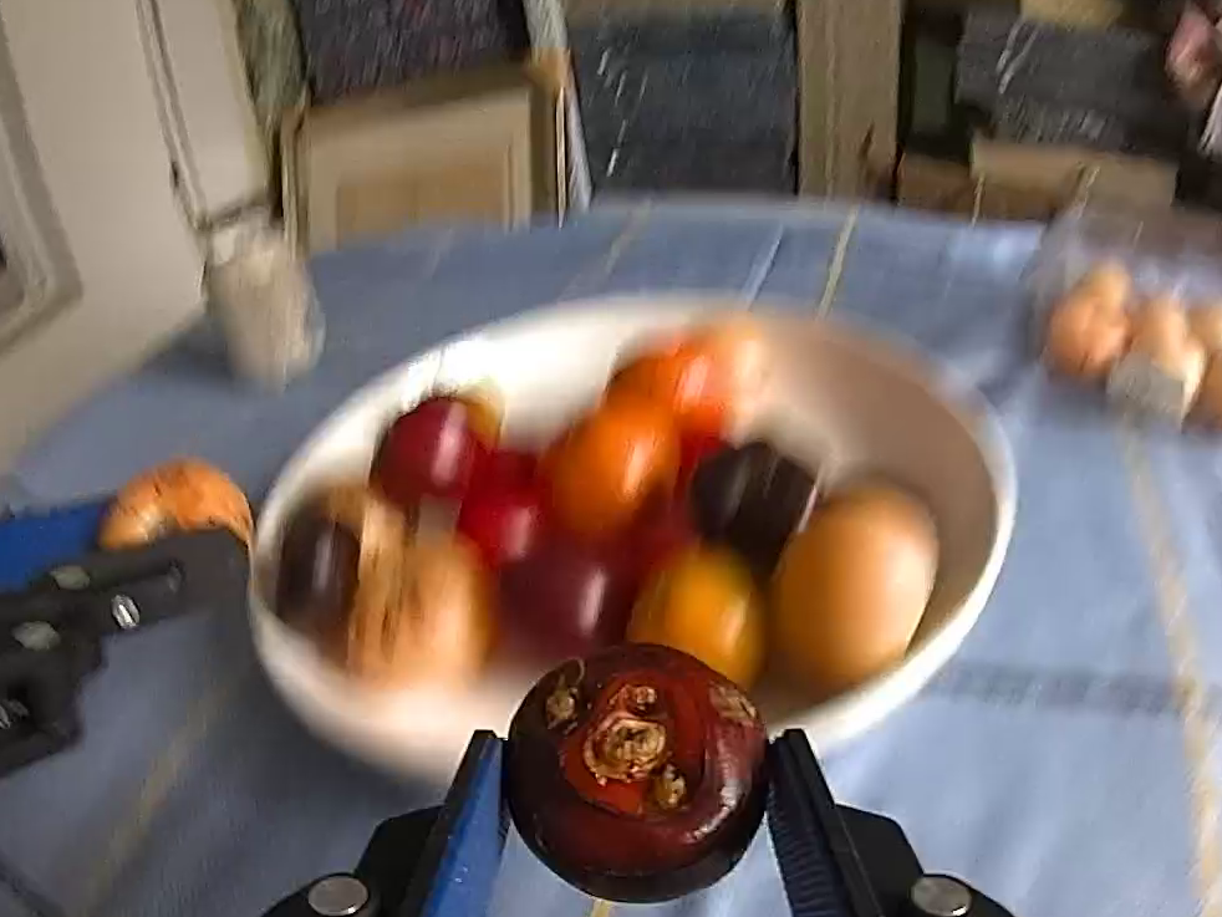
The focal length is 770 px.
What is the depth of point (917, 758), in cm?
19.4
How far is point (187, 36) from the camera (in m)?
1.04
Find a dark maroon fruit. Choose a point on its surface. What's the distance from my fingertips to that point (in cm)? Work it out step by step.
Where the fingertips would meet: pixel (642, 773), depth ~ 12.9 cm
Dark maroon fruit: pixel (634, 788), depth ~ 10.7 cm
Ahead = object depth - fingertip depth = 10.7 - 12.9 = -2.2 cm
Right of the fingertips ~ -0.1 cm
Down from the fingertips ~ -0.4 cm
Distance = sqrt(ahead**2 + right**2 + down**2) = sqrt((-2.2)**2 + (-0.1)**2 + (-0.4)**2) = 2.2 cm
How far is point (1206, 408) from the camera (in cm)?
27.8
